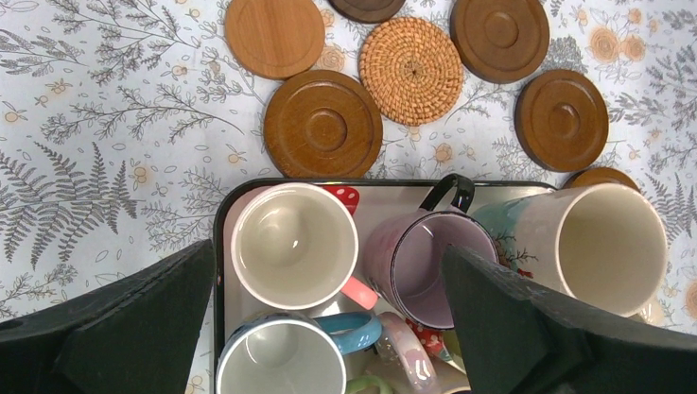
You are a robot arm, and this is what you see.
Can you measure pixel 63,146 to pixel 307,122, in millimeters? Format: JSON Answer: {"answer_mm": 204}
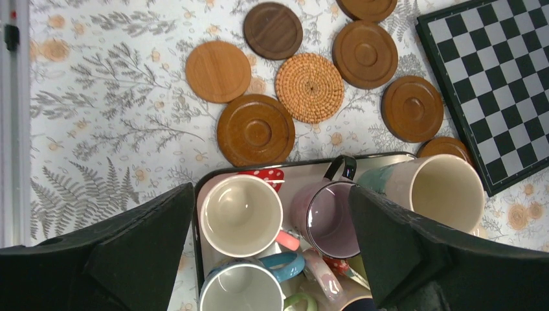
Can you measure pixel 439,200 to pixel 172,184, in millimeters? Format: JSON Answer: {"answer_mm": 334}
